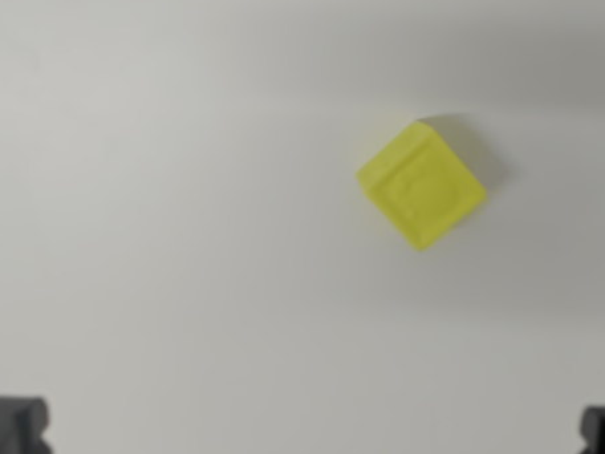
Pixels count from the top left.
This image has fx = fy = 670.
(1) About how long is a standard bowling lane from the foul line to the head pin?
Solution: It is about 18 metres, or 60 feet, long.
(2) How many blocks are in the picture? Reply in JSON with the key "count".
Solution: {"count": 1}
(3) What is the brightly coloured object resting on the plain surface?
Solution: It is a yellow cube-shaped block.
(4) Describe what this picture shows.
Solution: A yellow block sits on a plain pale grey surface, with dark gripper tips showing at the bottom corners.
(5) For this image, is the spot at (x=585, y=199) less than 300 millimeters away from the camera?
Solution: No.
